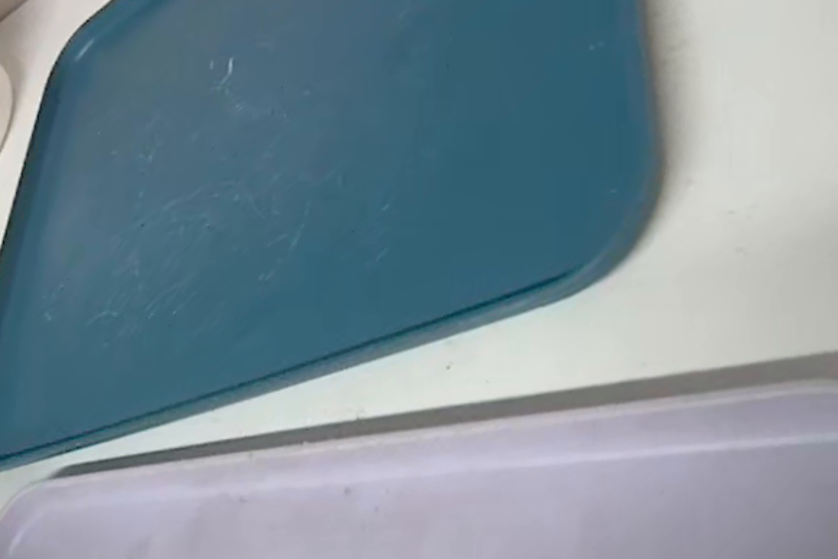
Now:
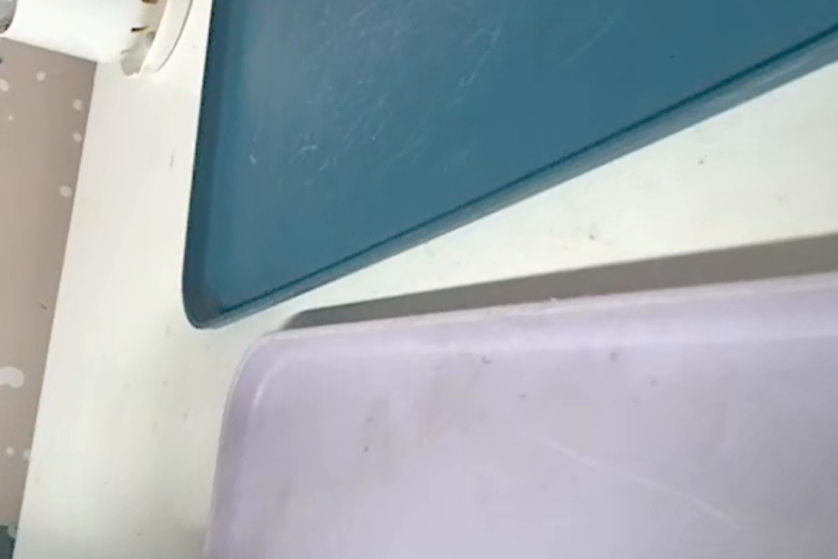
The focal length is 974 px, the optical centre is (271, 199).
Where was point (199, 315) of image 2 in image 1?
out of view
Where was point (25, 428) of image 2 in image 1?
out of view
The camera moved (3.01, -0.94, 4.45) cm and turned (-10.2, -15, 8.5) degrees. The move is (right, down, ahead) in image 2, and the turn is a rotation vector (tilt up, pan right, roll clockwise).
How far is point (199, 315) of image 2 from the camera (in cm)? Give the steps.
In image 1: out of view, so can't triangulate
Depth ≈ 47.4 cm
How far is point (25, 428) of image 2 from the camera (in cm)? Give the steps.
In image 1: out of view, so can't triangulate
Depth ≈ 83.8 cm
